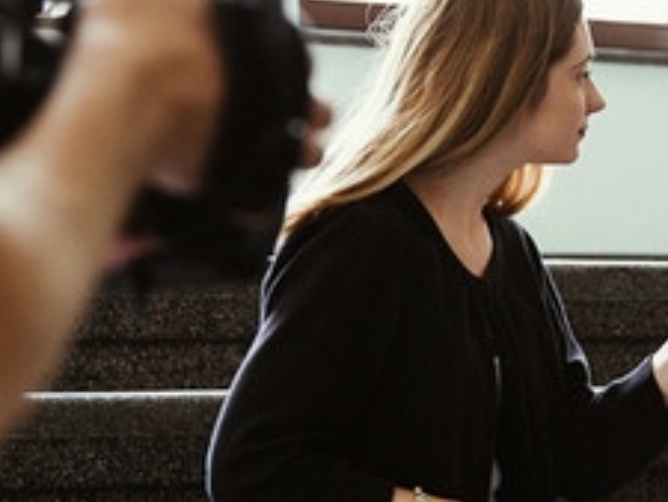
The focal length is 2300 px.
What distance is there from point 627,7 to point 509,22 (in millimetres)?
3252

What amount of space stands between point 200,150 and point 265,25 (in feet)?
0.12

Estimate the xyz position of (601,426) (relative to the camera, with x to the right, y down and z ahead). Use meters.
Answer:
(0.32, 0.21, 2.74)

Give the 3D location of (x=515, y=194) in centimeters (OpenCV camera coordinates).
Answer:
(22, -7, 275)

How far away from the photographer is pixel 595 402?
276 cm

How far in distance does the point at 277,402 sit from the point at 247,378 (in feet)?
0.17

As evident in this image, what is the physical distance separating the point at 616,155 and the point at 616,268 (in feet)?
6.46

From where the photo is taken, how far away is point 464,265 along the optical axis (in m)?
2.61

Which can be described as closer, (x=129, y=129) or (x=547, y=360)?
(x=129, y=129)

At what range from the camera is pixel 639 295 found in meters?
3.59

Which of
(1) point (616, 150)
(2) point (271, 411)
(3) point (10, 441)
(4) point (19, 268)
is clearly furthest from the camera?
(1) point (616, 150)

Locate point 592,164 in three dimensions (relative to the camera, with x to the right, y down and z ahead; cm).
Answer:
(62, -21, 548)

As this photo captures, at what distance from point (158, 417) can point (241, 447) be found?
1.86 feet

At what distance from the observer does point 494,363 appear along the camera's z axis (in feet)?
8.52

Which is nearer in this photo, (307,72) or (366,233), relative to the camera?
(307,72)

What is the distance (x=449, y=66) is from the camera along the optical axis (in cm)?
258

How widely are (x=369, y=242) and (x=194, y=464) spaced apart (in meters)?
0.60

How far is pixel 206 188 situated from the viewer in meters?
0.59

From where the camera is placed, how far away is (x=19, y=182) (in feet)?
1.82

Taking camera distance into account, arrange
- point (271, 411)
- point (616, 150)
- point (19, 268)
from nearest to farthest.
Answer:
1. point (19, 268)
2. point (271, 411)
3. point (616, 150)

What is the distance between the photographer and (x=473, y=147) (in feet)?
8.49

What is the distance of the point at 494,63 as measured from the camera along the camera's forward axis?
2.58m
